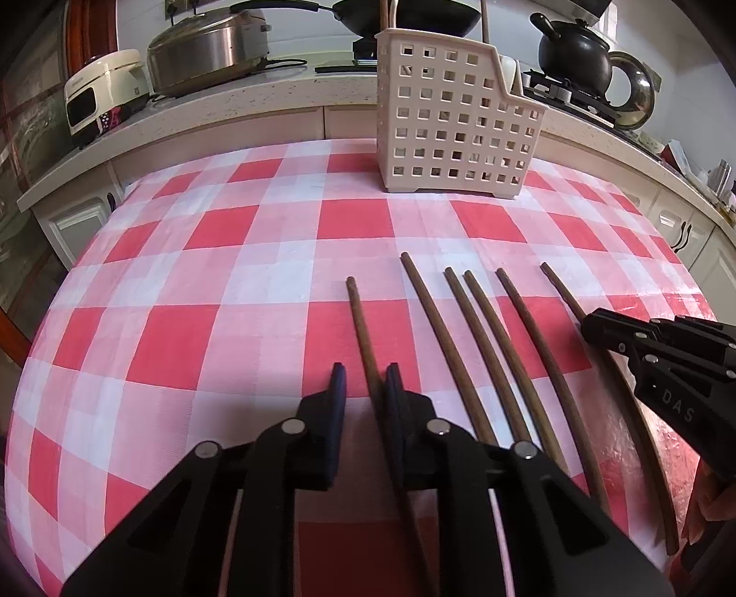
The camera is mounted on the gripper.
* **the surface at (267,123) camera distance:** 12.2 inches
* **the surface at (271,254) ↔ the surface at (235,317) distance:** 2.2 inches
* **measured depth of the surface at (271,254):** 7.4 inches
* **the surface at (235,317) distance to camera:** 6.0 inches
